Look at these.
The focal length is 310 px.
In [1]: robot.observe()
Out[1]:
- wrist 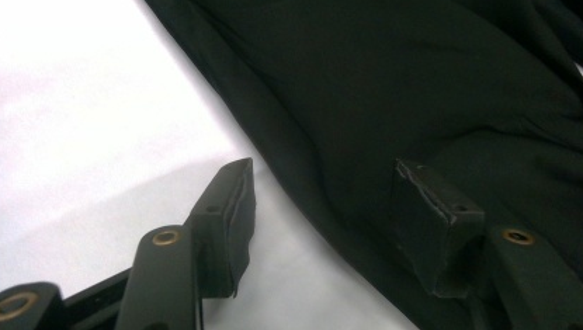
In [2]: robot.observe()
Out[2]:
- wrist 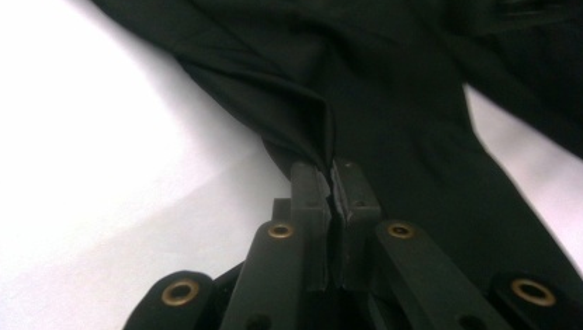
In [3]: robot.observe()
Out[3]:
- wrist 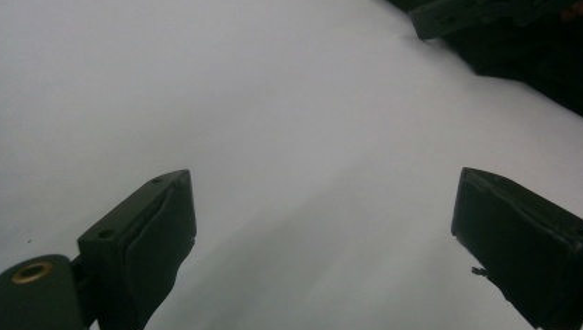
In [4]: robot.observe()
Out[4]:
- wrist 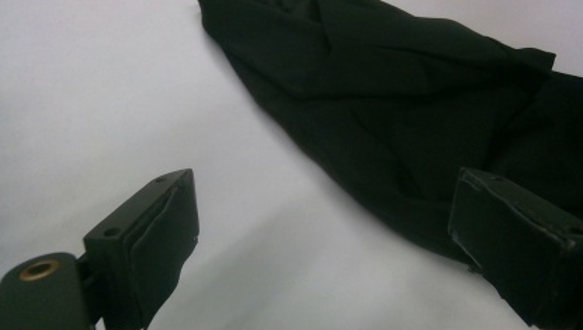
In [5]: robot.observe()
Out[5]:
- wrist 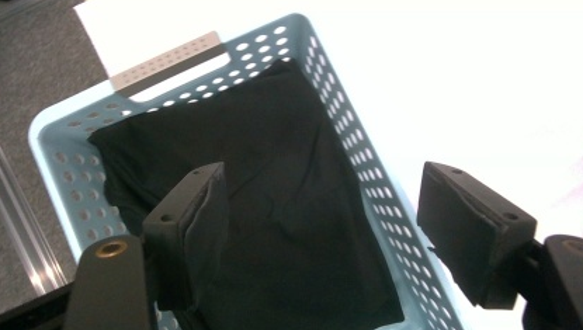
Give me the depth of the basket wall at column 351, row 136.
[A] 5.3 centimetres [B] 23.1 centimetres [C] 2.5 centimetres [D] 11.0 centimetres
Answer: [B]
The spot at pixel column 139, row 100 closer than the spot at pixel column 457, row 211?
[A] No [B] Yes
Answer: [A]
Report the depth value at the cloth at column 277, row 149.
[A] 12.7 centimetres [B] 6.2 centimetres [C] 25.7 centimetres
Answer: [C]
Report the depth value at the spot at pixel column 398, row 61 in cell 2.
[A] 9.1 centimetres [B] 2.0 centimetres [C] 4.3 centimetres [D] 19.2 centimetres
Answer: [D]
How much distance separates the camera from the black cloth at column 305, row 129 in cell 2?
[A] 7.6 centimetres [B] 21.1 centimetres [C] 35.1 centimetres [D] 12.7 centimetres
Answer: [D]
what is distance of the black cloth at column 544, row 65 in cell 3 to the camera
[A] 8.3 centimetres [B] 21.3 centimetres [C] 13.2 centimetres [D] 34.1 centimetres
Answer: [B]
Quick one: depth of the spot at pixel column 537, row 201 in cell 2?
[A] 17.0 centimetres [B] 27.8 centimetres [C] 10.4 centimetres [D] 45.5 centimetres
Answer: [A]
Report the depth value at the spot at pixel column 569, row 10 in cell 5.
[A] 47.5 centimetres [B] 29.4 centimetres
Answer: [B]
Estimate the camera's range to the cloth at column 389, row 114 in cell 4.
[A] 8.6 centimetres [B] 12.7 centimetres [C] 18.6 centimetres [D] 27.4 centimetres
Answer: [C]
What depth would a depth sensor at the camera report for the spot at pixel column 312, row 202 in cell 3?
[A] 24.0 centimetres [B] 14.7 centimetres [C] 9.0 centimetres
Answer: [B]
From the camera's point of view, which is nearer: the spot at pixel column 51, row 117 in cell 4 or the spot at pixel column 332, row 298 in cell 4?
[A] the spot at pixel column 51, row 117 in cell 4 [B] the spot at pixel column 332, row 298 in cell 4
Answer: [B]
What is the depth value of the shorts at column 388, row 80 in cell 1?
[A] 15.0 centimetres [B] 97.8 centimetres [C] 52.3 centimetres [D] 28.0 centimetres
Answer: [A]
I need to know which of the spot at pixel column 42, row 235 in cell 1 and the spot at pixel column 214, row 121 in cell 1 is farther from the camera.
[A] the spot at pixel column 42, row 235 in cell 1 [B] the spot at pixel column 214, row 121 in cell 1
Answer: [B]
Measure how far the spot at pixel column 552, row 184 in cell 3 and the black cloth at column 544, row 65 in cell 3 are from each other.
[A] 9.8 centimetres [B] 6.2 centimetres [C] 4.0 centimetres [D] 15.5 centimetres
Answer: [A]
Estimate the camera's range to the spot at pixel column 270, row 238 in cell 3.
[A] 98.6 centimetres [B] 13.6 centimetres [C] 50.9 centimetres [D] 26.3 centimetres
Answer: [B]
